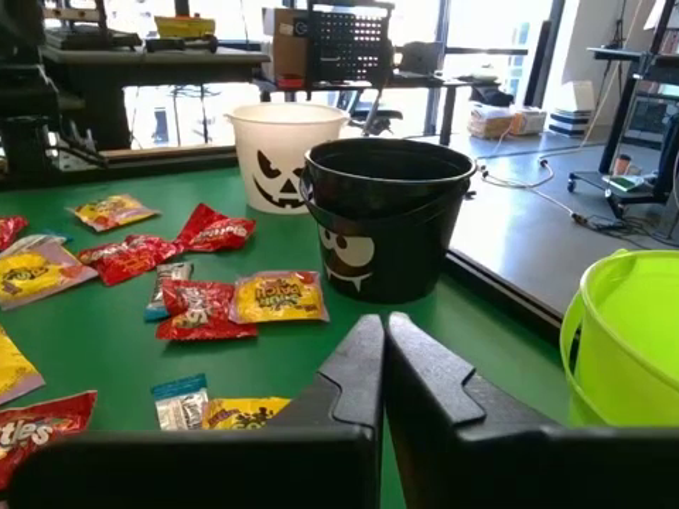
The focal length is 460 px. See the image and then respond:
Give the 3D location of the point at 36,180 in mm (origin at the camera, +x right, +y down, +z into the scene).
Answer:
(-415, -102, 630)

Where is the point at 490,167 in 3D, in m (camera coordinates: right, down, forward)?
(1.297, -0.748, 3.959)

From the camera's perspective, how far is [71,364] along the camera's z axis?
1.043 feet

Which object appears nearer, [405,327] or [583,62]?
[405,327]

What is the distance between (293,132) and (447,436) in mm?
496

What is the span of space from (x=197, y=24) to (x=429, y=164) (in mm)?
1193

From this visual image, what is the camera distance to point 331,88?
231.0 cm

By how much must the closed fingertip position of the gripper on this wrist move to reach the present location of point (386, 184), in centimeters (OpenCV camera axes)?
(2.4, -7.2, 23.8)

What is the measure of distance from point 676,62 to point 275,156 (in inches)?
126.32

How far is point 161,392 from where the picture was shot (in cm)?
29.0

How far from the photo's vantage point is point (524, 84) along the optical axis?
4758 mm

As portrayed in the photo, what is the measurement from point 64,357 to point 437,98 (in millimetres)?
4358

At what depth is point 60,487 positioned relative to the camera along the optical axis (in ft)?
0.118

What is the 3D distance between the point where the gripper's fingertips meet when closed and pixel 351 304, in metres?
0.292

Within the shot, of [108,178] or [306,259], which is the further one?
[108,178]

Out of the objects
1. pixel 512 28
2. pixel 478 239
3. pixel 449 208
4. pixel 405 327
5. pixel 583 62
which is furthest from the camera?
pixel 583 62

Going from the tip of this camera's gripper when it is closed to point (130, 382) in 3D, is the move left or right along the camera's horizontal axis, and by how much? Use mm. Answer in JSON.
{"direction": "left", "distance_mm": 150}

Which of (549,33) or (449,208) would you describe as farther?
(549,33)

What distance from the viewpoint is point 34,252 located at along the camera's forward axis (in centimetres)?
43.6

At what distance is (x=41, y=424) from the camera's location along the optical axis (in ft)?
0.820

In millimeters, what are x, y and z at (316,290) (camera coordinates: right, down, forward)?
(-20, 31, 401)

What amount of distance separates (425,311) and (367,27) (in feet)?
7.268

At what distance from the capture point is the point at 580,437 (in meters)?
0.036

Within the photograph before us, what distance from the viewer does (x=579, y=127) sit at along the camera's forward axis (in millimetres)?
5060

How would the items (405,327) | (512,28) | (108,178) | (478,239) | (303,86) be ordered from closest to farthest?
(405,327) → (108,178) → (303,86) → (478,239) → (512,28)

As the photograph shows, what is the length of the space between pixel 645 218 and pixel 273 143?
10.838ft

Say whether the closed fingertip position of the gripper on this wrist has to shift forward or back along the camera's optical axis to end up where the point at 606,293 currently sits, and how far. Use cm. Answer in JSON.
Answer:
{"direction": "forward", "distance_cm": 13.2}
